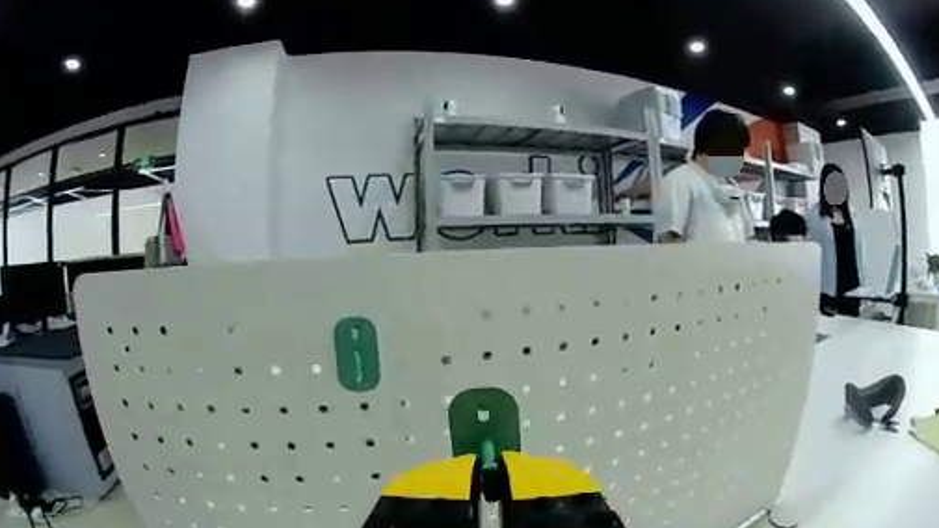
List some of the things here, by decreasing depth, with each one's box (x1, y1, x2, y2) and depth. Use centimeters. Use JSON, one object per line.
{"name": "white storage bin", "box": [783, 123, 822, 145], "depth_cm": 341.5}
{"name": "white storage bin", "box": [615, 86, 682, 141], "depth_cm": 266.6}
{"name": "grey metal shelf", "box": [433, 117, 645, 152], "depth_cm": 223.7}
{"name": "white storage bin", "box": [543, 173, 597, 216], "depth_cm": 221.0}
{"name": "white storage bin", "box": [487, 173, 543, 216], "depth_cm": 216.3}
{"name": "white storage bin", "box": [437, 173, 485, 218], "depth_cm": 211.2}

